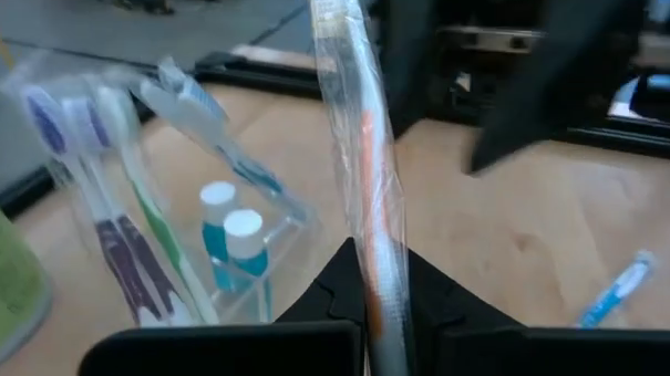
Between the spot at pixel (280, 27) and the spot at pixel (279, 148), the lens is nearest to the spot at pixel (279, 148).
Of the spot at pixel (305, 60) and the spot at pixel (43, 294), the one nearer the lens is the spot at pixel (43, 294).
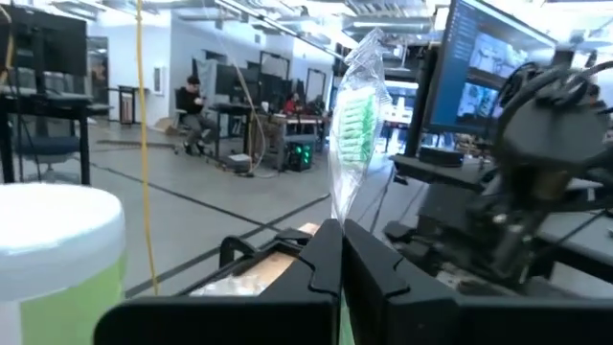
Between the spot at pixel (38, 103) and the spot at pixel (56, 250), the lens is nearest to the spot at pixel (56, 250).
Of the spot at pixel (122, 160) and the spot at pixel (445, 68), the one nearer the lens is the spot at pixel (445, 68).
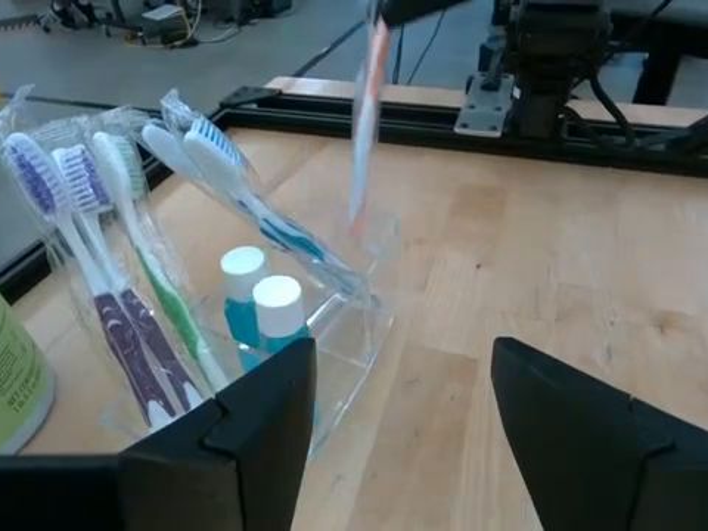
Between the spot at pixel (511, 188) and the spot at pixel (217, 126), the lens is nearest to the spot at pixel (511, 188).
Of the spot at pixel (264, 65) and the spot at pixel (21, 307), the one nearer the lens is the spot at pixel (21, 307).
